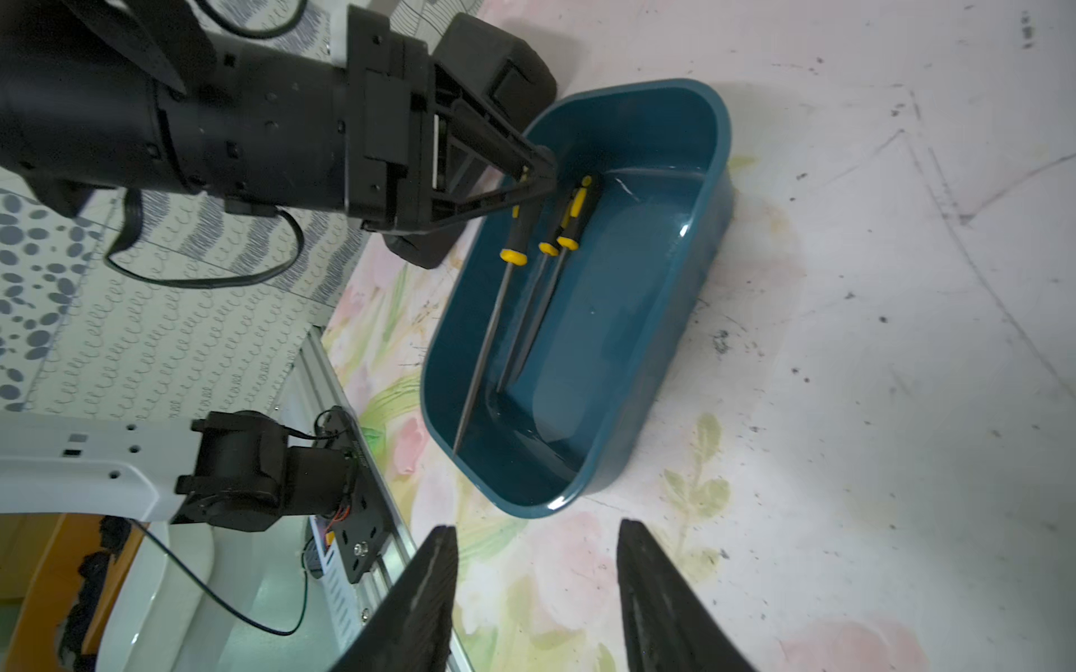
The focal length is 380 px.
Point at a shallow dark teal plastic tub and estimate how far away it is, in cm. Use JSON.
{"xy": [551, 435], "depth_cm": 27.5}
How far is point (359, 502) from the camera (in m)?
0.388
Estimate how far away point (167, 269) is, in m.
0.493
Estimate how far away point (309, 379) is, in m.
0.580
